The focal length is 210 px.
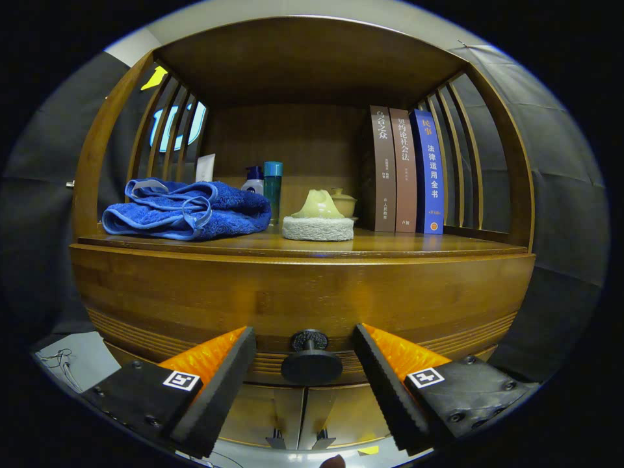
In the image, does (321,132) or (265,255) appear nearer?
(265,255)

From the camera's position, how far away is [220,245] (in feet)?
0.507

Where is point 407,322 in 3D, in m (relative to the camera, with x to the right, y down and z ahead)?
(0.075, 0.078, 0.140)

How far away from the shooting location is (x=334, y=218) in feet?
0.677

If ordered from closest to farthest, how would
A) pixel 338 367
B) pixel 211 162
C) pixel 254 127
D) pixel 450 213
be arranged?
1. pixel 338 367
2. pixel 450 213
3. pixel 211 162
4. pixel 254 127

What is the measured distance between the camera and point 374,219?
1.131 ft

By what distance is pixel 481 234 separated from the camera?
252mm

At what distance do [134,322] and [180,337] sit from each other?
0.181 ft

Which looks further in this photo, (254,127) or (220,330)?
(254,127)

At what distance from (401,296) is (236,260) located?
0.386ft

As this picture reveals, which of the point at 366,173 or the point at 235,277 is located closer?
the point at 235,277

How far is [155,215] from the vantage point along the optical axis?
16.6cm

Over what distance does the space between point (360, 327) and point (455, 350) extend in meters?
0.127

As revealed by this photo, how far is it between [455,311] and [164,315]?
0.805ft

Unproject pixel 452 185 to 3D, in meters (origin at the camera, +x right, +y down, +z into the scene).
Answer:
(0.271, -0.110, 0.336)

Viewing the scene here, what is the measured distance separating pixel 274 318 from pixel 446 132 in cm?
48.1

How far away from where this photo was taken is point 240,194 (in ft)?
0.784

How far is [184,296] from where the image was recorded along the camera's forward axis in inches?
5.08

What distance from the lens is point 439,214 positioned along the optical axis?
0.322 m

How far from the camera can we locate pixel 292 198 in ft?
1.595

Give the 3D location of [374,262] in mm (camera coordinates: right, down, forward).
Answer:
(42, 21, 137)

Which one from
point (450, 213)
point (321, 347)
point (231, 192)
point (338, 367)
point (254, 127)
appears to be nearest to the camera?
point (338, 367)

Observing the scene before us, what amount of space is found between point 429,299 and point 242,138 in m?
0.534
